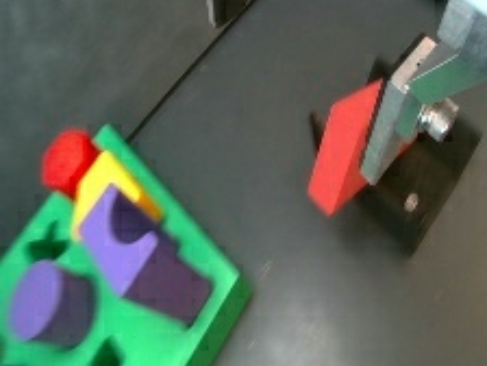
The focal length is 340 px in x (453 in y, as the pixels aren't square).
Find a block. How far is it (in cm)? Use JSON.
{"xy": [138, 260], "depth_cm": 22.0}
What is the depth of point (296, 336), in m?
0.322
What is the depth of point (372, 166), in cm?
13.1
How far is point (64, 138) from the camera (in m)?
0.348
